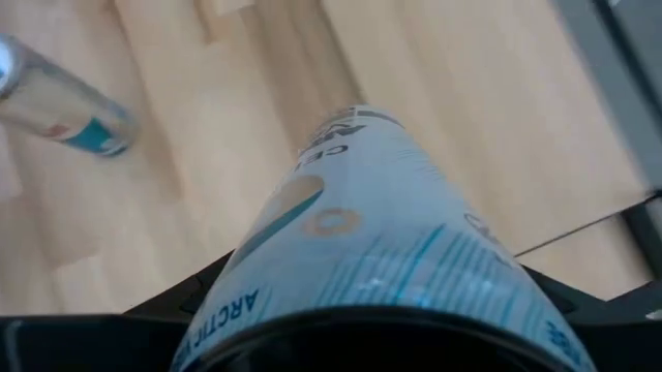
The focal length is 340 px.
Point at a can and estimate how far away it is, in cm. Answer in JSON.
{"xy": [52, 104], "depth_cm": 22.1}
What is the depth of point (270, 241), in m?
0.066
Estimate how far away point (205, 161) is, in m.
0.322
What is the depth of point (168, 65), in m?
0.334
